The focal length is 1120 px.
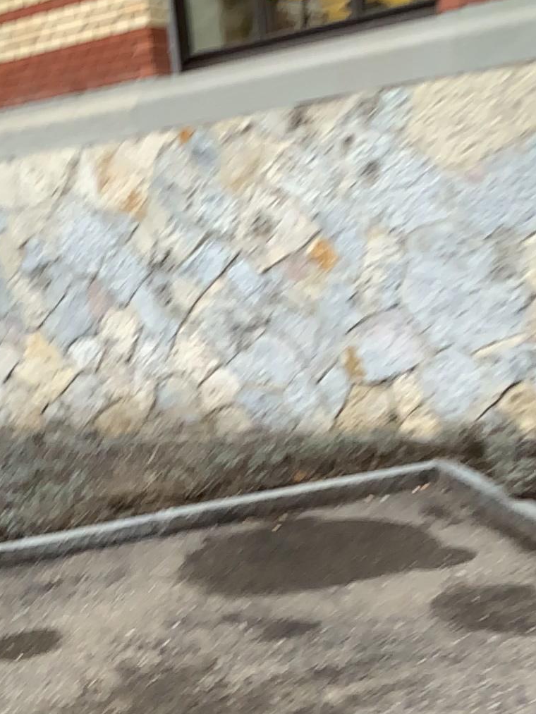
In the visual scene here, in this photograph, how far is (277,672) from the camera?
330cm

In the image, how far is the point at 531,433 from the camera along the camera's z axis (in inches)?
189

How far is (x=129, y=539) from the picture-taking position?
186 inches

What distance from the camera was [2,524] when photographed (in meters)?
4.85

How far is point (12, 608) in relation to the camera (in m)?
4.14

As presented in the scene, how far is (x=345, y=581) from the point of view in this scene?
3969 millimetres

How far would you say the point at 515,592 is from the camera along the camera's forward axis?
12.0ft

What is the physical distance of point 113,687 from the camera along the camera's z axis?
11.0 ft
